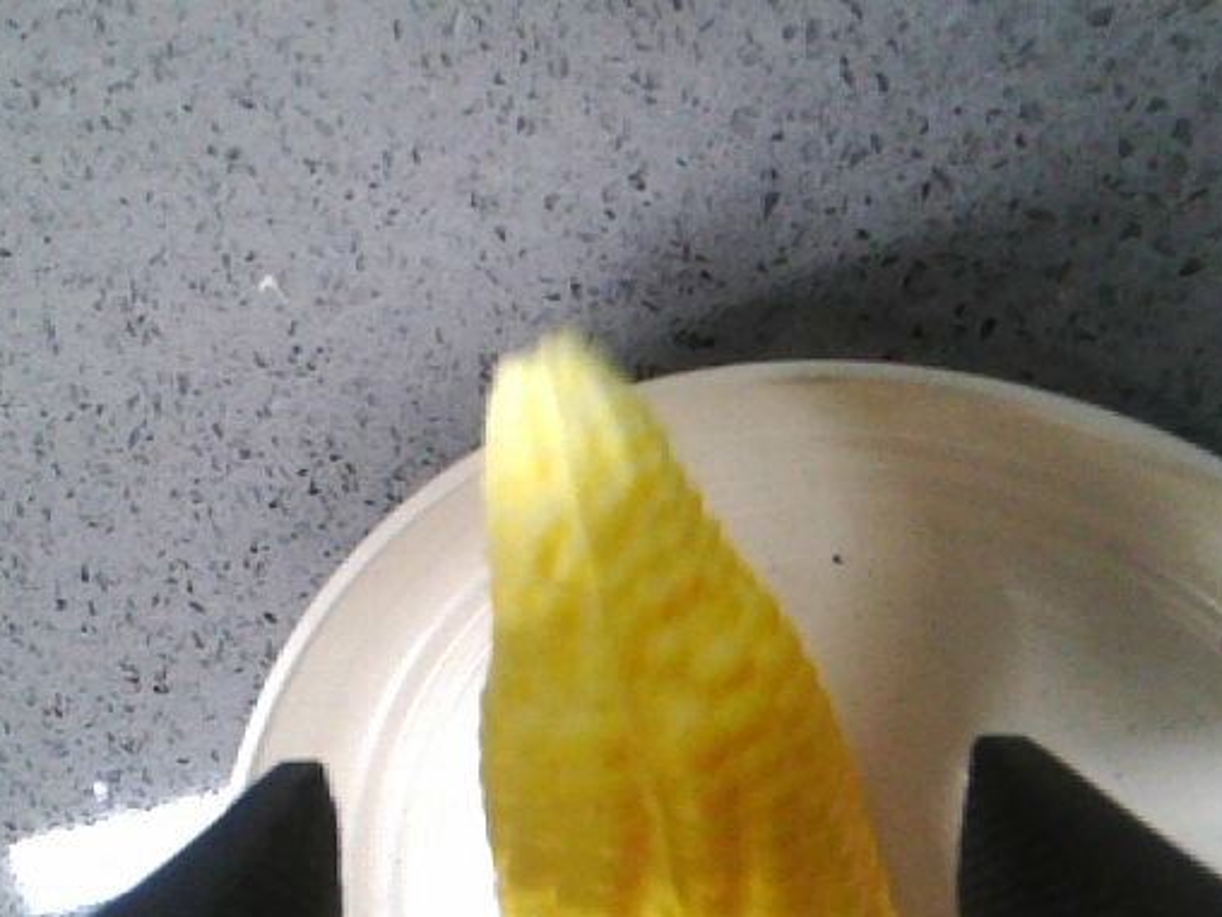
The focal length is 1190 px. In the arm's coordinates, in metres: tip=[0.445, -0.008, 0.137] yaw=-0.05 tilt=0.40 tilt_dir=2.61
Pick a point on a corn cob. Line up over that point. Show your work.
Corn cob: pixel (677, 843)
Spot straight below the gripper: (675, 797)
Gap right in the picture: about 0.000 m
Gap up in the picture: about -0.006 m
Picture right, in the arm's axes = (cos(yaw), sin(yaw)) = (cos(-0.05), sin(-0.05)) = (0.999, -0.050)
Picture up, in the arm's axes = (-sin(yaw), cos(yaw)) = (0.050, 0.999)
Move = gap right * picture right + gap up * picture up = 0.000 * (0.999, -0.050) + (-0.006) * (0.050, 0.999) = (0.000, -0.006) m
New position = tip + move = (0.445, -0.008) + (0.000, -0.006) = (0.445, -0.014) m
Distance to move = sqrt(0.000^2 + (-0.006)^2) = 0.006 m
Already lined up (within 0.02 m)? 0.006 < 0.02, so yes
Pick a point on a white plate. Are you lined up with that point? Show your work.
White plate: pixel (1062, 530)
Spot straight below the gripper: (675, 797)
Gap right in the picture: about 0.036 m
Gap up in the picture: about 0.023 m
Picture right, in the arm's axes = (cos(yaw), sin(yaw)) = (cos(-0.05), sin(-0.05)) = (0.999, -0.050)
Picture up, in the arm's axes = (-sin(yaw), cos(yaw)) = (0.050, 0.999)
Move = gap right * picture right + gap up * picture up = 0.036 * (0.999, -0.050) + 0.023 * (0.050, 0.999) = (0.037, 0.021) m
New position = tip + move = (0.445, -0.008) + (0.037, 0.021) = (0.482, 0.013) m
Distance to move = sqrt(0.037^2 + 0.021^2) = 0.043 m
Lined up (within 0.02 m)? 0.043 >= 0.02, so no
